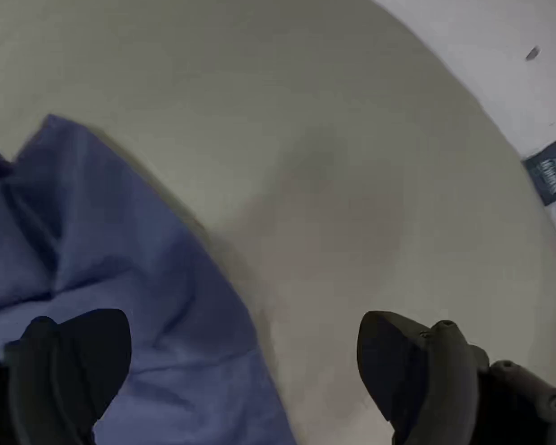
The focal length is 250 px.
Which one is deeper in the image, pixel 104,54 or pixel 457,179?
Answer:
Pixel 457,179
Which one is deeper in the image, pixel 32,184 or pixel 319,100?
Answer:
Pixel 319,100
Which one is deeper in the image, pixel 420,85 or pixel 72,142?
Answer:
Pixel 420,85
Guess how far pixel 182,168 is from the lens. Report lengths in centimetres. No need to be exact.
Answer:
15 centimeters
